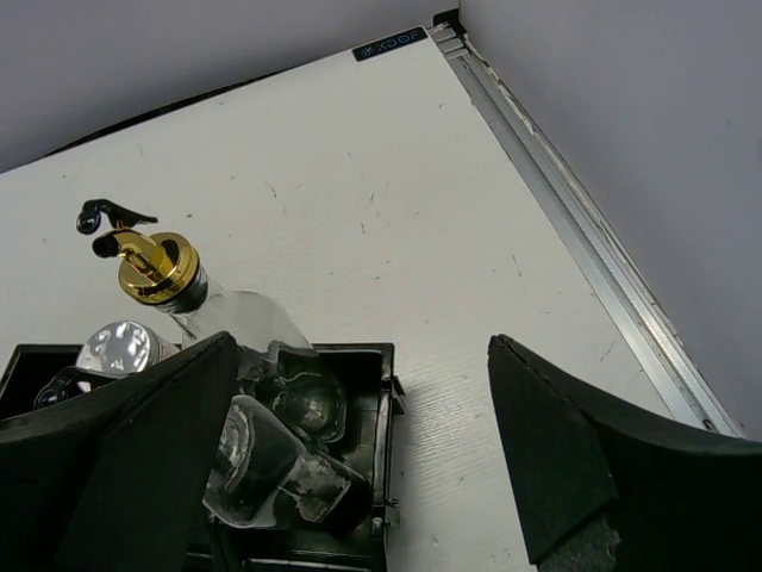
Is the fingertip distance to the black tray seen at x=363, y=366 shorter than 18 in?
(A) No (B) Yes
B

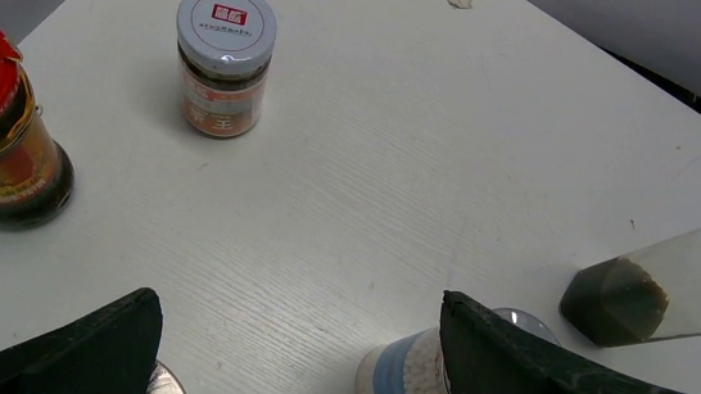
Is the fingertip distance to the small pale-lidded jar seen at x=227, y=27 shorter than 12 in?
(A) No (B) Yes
B

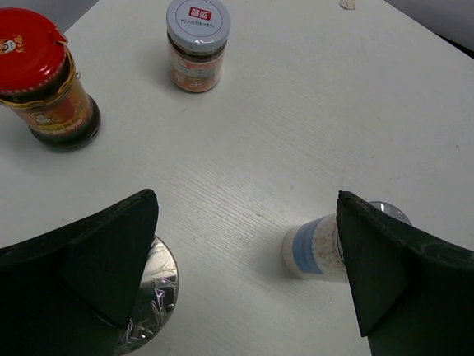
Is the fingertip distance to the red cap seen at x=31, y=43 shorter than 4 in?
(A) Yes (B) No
B

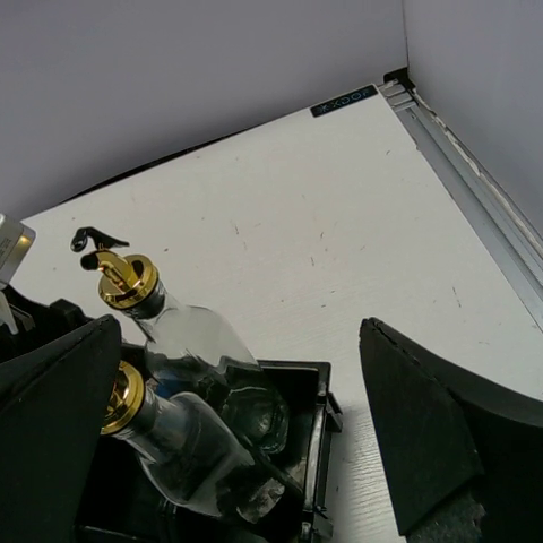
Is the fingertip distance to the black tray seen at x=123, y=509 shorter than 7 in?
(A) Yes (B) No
B

